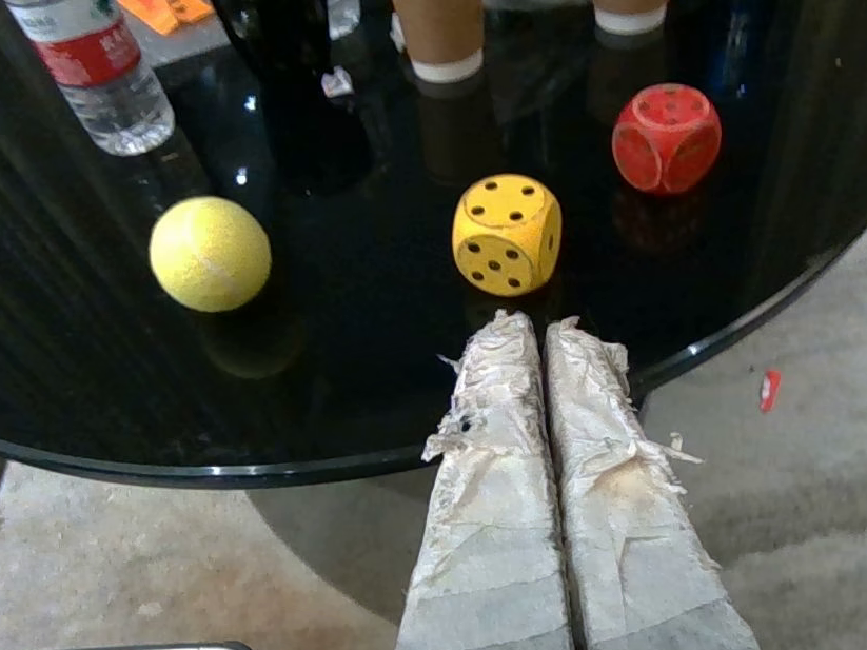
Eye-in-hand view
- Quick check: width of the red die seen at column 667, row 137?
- about 65 mm
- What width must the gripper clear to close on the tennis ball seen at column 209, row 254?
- about 65 mm
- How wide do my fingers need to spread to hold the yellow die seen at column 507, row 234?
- about 60 mm
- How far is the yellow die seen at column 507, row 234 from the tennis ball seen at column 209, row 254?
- about 159 mm
